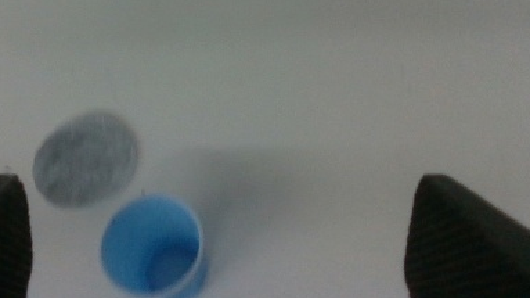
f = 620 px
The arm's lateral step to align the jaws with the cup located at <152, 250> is 0.030 metres left.
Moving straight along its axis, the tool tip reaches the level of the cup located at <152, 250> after 0.287 metres.
